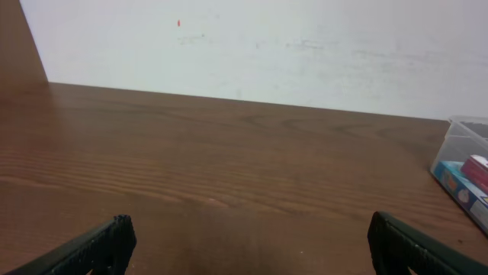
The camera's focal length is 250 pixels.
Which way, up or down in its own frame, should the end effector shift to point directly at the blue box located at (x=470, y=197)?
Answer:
down
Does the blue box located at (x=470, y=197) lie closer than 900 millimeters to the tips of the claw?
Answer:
yes
